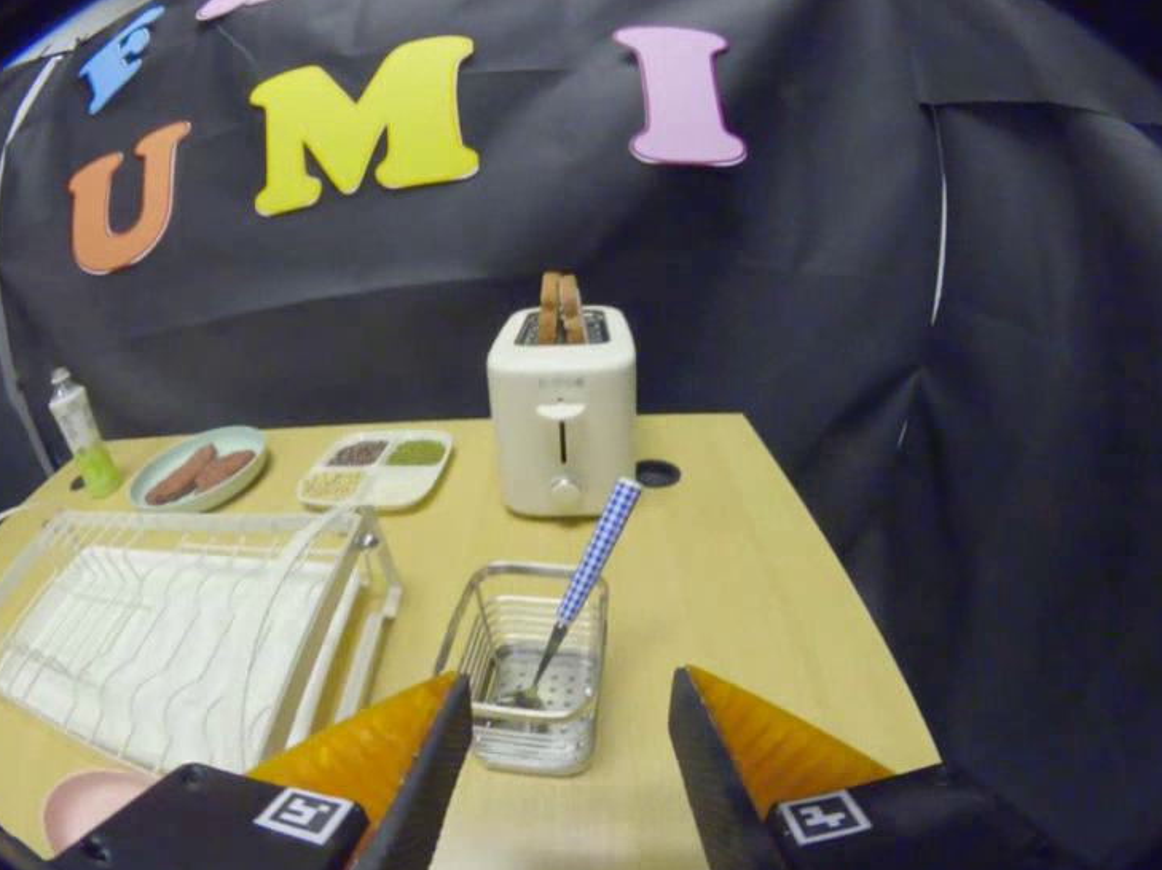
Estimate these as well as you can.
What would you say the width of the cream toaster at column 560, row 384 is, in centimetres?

My estimate is 11.3cm.

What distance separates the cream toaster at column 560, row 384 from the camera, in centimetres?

Estimated at 37.5cm.

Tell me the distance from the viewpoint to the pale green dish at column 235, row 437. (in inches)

I'd say 23.5in.

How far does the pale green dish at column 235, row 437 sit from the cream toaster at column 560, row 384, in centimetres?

Roughly 51.6cm.

